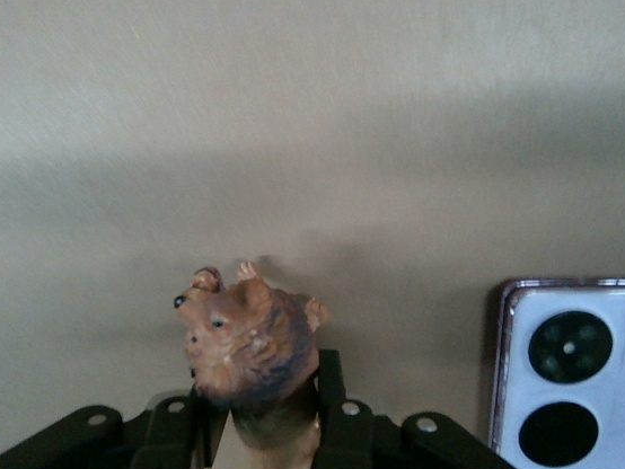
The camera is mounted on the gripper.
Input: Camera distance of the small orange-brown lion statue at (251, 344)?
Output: 10.8 centimetres
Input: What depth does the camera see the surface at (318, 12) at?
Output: 15.8 centimetres
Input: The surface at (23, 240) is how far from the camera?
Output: 18.3 centimetres
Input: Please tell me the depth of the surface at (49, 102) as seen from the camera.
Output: 16.8 centimetres
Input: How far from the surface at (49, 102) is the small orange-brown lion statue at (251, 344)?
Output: 13.4 centimetres
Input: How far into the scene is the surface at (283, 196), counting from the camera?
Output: 17.5 centimetres
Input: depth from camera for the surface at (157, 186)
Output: 17.6 centimetres
